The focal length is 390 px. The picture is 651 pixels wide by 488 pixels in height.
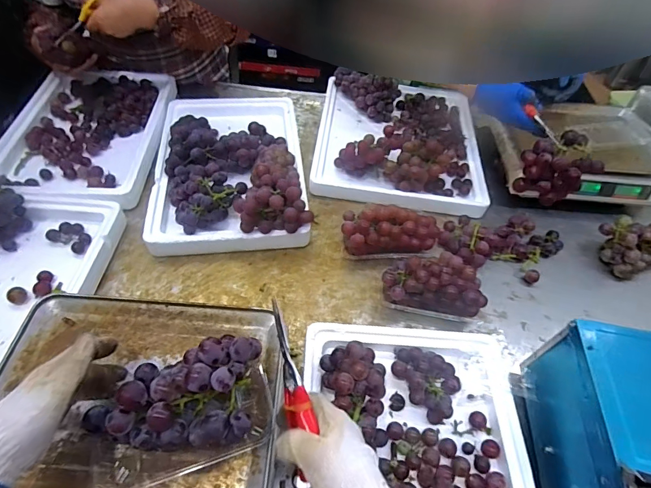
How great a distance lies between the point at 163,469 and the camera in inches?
16.73

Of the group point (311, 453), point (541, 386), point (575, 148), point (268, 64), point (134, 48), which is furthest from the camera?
point (268, 64)

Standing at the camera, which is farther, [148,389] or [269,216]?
[269,216]

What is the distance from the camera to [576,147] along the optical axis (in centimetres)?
69.0

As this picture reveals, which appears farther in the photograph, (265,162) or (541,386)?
(265,162)

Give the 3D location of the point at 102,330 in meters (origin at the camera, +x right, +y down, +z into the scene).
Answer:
(-0.296, 0.114, 0.520)

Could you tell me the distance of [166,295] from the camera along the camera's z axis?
0.69m

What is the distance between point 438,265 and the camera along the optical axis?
67.7cm

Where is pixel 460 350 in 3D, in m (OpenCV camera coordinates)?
(0.209, 0.164, 0.606)

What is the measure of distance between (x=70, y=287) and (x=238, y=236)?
0.29 meters

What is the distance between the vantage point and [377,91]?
0.99 metres

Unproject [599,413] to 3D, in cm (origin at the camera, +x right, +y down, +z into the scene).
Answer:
(31.0, 19.3, 44.5)

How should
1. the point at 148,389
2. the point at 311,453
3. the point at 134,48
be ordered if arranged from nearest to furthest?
1. the point at 311,453
2. the point at 148,389
3. the point at 134,48

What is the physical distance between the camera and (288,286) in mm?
704

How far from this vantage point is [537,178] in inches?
27.54

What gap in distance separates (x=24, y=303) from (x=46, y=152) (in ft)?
1.33

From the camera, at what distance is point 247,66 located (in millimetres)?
2047

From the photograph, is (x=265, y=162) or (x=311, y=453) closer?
(x=311, y=453)

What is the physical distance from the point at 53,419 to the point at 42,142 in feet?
2.56

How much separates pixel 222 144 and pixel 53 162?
1.275 feet

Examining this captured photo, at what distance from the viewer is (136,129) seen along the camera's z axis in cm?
95.2

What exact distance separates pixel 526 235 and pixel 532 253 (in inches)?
2.81

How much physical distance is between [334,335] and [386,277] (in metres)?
0.13
